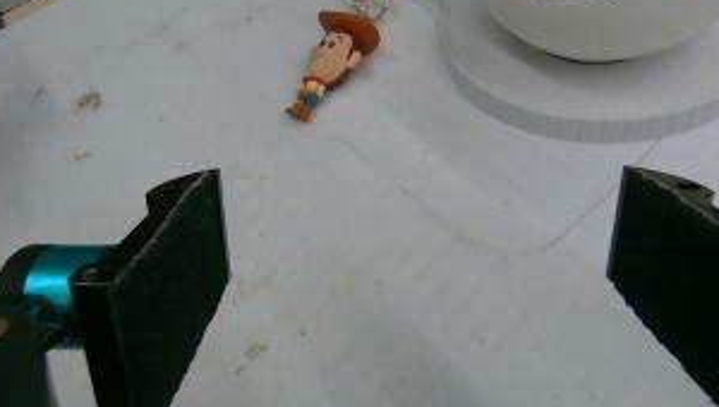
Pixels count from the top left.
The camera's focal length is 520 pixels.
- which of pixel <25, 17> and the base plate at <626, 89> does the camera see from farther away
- pixel <25, 17>
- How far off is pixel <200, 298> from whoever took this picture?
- 3.6 inches
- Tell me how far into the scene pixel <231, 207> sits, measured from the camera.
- 10.6 inches
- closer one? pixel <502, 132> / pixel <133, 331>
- pixel <133, 331>
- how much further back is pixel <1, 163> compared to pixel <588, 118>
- 3.6 inches
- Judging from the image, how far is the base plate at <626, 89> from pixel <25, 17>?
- 21.1 inches
